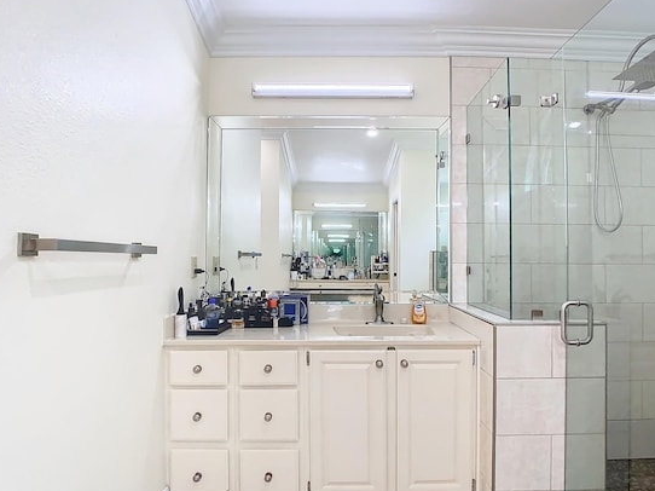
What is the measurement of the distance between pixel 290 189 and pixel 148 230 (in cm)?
123

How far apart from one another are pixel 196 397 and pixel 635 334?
6.22 feet

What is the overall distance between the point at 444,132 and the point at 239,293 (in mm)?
1646

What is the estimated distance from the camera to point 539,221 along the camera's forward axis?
83.6 inches

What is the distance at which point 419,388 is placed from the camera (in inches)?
76.7

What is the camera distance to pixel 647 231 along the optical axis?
1.62 m

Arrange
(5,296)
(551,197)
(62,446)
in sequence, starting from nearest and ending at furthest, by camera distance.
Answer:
(5,296), (62,446), (551,197)

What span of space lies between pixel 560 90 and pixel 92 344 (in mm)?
2363

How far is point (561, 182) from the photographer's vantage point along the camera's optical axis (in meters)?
2.07

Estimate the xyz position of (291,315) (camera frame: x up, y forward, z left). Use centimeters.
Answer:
(-41, 245, 21)

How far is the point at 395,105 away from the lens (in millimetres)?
2610

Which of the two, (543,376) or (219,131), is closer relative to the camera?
(543,376)

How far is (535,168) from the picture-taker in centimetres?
215

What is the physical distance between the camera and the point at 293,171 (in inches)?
110

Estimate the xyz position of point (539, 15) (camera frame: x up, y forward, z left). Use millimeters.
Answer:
(1315, 2402, -1214)

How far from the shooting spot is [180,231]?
214cm

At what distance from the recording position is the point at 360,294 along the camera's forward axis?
269 centimetres

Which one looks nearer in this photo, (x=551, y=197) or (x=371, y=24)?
(x=551, y=197)

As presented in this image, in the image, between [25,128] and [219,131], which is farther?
[219,131]

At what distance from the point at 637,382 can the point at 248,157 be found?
2370 millimetres

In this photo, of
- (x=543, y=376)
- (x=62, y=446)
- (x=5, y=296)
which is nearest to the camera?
(x=5, y=296)

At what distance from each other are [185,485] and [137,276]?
104 centimetres

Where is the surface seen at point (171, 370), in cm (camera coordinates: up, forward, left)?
(-59, 194, 73)
